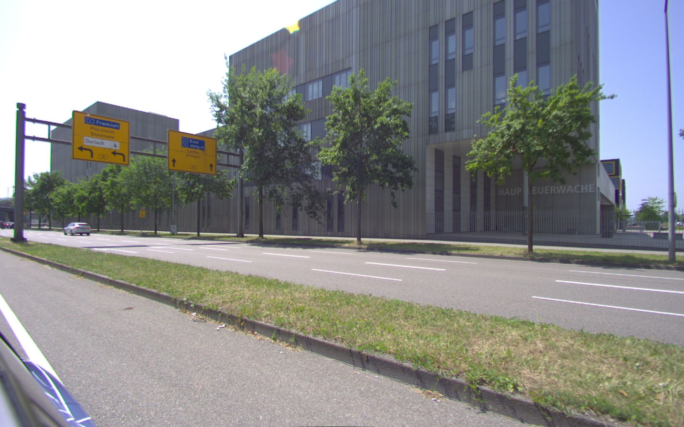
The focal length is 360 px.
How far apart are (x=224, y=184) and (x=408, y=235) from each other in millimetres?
19658

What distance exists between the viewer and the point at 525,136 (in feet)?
49.7

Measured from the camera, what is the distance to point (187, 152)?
1081 inches

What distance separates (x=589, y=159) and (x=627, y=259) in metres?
4.05

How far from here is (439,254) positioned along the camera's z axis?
17658 mm

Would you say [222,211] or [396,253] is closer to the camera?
[396,253]

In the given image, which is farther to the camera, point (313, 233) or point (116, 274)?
point (313, 233)

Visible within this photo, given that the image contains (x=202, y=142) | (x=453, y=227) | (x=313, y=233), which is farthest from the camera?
(x=313, y=233)

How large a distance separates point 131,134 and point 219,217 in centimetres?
1967

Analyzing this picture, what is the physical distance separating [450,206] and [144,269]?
26.2 metres

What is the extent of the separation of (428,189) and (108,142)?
22654 millimetres

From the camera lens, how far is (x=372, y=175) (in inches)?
989

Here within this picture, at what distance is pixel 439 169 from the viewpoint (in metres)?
29.1

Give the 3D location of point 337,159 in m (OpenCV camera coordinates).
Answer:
(0.05, -3.15, 22.01)

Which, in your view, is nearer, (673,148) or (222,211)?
(673,148)

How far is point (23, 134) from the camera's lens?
20.1 metres

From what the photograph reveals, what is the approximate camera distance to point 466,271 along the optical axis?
11.0 metres

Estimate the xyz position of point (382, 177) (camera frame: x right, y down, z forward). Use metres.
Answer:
(2.66, -1.99, 20.51)

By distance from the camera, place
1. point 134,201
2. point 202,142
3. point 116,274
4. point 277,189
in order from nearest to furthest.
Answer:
point 116,274 < point 202,142 < point 277,189 < point 134,201

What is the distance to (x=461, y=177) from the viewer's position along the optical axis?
32646 millimetres

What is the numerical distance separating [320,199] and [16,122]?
1814 cm

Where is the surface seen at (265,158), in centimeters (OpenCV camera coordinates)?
(-574, -422, 2856)

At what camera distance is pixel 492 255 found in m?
16.2
